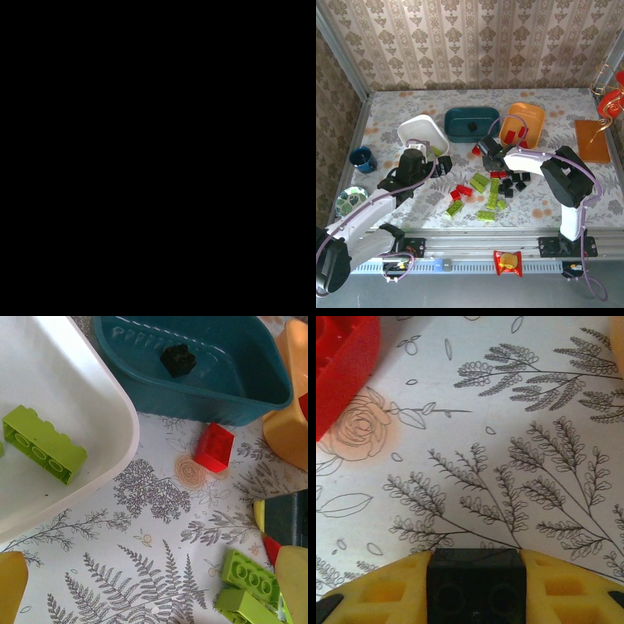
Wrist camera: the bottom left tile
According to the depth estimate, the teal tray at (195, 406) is 260 mm from the camera.
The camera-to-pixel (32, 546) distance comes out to 183 mm.
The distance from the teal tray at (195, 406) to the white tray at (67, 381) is 128 mm.
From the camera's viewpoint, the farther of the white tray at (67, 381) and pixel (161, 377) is pixel (161, 377).
